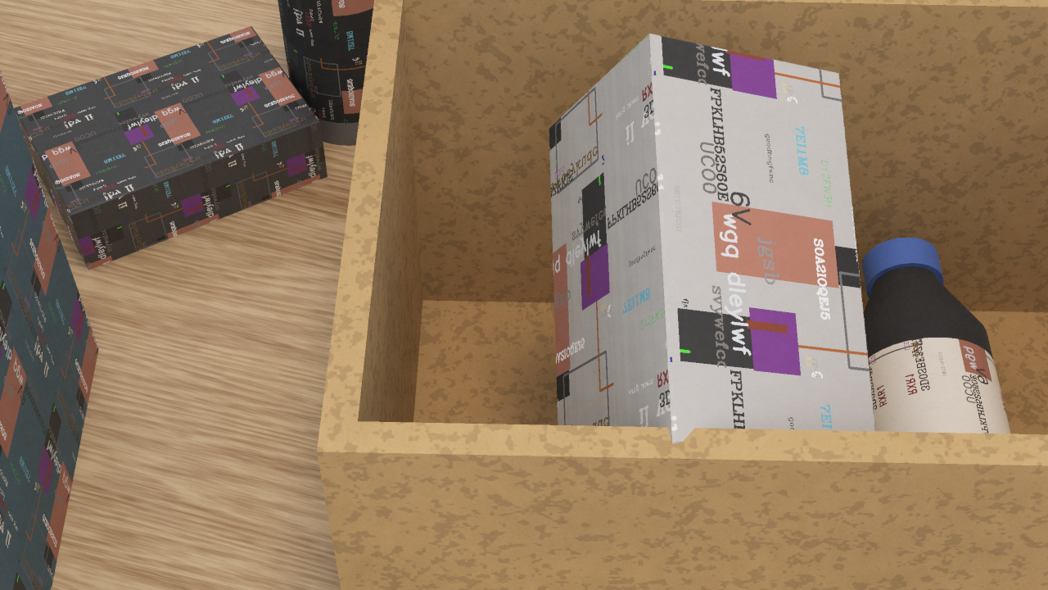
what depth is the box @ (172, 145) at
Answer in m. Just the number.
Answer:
0.631
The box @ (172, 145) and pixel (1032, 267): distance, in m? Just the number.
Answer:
0.378
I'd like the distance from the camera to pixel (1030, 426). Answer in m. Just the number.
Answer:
0.582
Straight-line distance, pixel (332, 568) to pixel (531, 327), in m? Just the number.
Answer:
0.139
